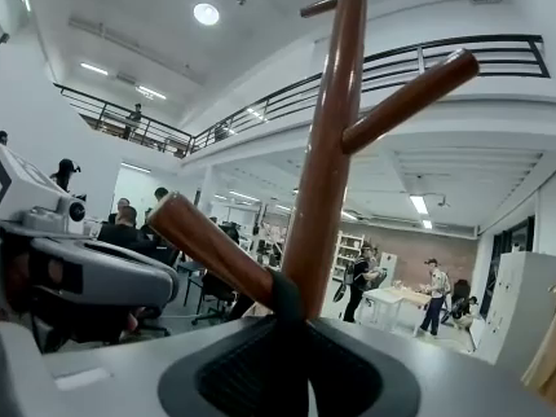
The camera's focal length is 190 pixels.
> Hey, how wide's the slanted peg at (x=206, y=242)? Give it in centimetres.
1.8 cm
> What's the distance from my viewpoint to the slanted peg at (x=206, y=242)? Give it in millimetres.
86 mm
